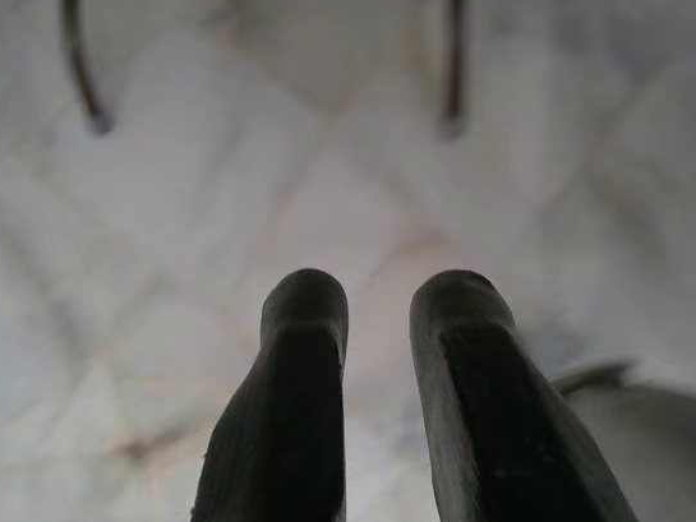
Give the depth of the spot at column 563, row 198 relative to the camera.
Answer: approximately 22.2 inches
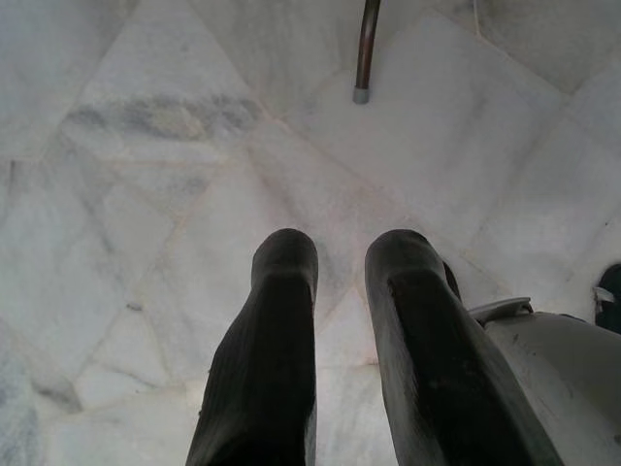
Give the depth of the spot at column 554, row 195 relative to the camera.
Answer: approximately 21.9 inches
